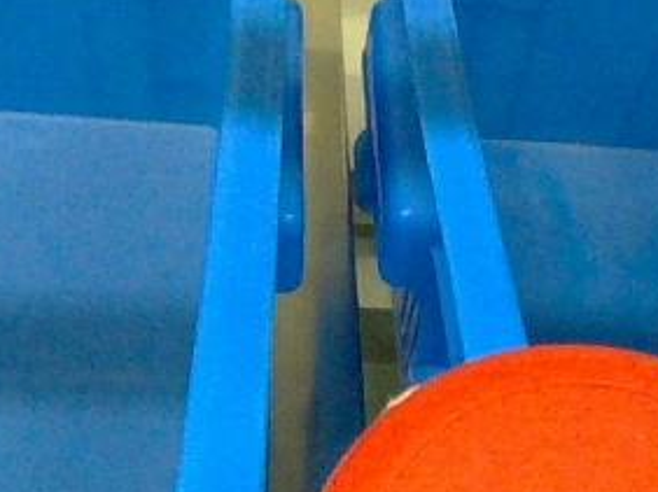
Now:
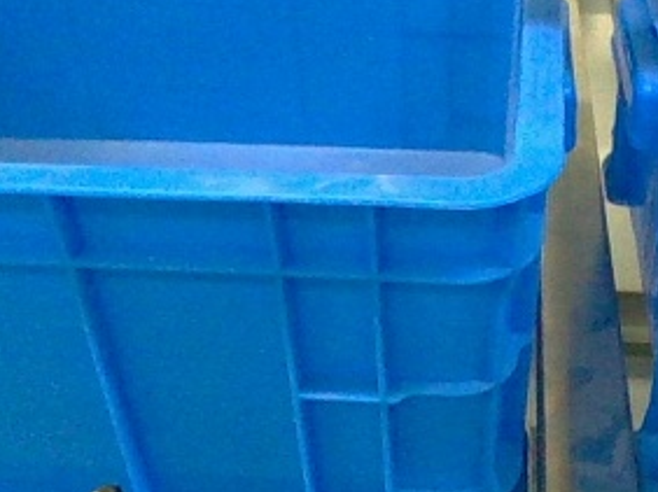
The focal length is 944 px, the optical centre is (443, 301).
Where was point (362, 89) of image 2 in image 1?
[27, 39]
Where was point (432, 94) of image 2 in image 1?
[128, 50]
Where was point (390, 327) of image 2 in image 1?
out of view
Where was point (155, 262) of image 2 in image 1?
out of view
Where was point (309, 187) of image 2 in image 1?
out of view
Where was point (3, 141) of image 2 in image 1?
out of view
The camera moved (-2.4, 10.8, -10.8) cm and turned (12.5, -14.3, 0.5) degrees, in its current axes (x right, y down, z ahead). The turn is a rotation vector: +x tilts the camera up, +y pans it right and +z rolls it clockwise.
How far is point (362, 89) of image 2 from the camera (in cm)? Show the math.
Same point in image 1: (27, 39)
Lens distortion: small
With the camera's turn undone = (27, 39) rotated by (-12.5, 14.3, -0.5) degrees = (294, 265)
Parallax in y = 265 − 89 = 176 px
Pixels from centre = 265 − 301 = -36 px
Depth = (focal length × move down − pixels from centre × move ahead) / parallax = (944 × 10.8 − (-36) × (-10.8)) / 176 = (10195.2 − 388.8) / 176 = 9806.4 / 176 = 55.7 cm
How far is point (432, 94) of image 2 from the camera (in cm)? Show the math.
Same point in image 1: (128, 50)
Lens distortion: small
With the camera's turn undone = (128, 50) rotated by (-12.5, 14.3, -0.5) degrees = (380, 271)
Parallax in y = 271 − 94 = 177 px
Pixels from centre = 271 − 301 = -30 px
Depth = (focal length × move down − pixels from centre × move ahead) / parallax = (944 × 10.8 − (-30) × (-10.8)) / 177 = (10195.2 − 324) / 177 = 9871.2 / 177 = 55.8 cm
